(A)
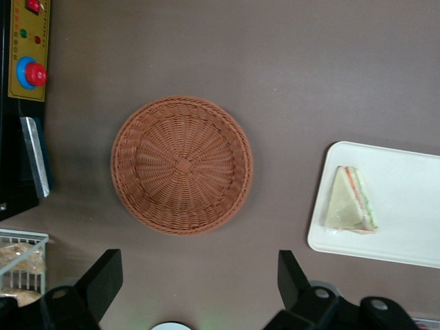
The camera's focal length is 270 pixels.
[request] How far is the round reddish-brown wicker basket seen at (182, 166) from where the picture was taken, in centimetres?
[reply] The camera is 58.8 cm from the round reddish-brown wicker basket seen at (182, 166).
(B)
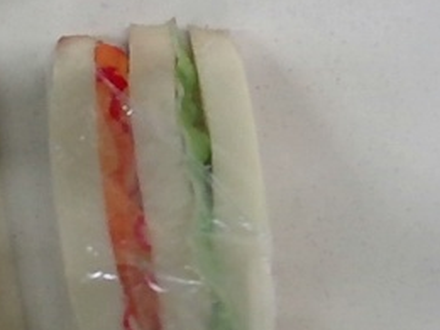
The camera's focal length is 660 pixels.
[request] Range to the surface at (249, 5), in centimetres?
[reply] About 18.1 cm from the camera.
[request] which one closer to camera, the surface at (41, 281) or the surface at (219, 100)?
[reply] The surface at (219, 100) is nearer.
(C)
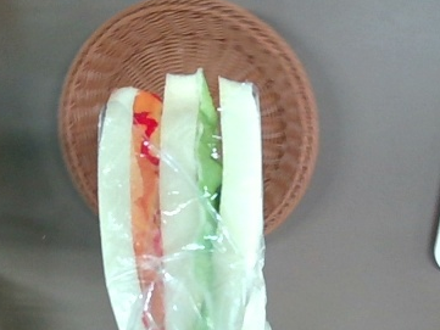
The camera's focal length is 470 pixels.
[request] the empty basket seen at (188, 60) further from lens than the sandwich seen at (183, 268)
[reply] yep
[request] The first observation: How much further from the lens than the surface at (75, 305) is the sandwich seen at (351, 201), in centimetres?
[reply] Around 45.5 cm deeper.
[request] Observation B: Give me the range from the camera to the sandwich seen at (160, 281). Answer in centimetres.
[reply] 13.3 cm, roughly.
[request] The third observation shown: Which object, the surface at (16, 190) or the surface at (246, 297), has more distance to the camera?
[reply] Looks like the surface at (16, 190).
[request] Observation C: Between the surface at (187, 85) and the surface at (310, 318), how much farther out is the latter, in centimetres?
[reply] That's about 46.2 cm.
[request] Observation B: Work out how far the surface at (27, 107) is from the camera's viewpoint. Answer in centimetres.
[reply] It's about 18.9 cm away.
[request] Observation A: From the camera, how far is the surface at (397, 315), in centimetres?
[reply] 9.0 cm.
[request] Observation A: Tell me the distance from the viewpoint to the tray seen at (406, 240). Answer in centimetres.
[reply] The tray seen at (406, 240) sits about 63.3 cm away.
